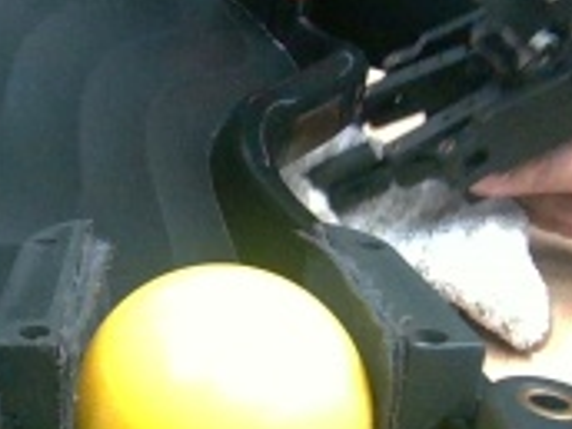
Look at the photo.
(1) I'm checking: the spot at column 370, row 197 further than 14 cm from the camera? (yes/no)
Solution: yes
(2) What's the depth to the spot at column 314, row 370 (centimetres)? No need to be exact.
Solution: I'd say 8 cm.
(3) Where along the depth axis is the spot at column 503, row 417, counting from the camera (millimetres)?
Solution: Approximately 74 mm.
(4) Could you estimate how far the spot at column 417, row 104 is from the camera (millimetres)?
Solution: Its depth is about 343 mm.
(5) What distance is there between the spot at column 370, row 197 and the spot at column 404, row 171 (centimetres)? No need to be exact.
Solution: Best guess: 2 cm.
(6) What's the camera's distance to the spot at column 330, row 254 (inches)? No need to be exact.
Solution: Around 4 in.
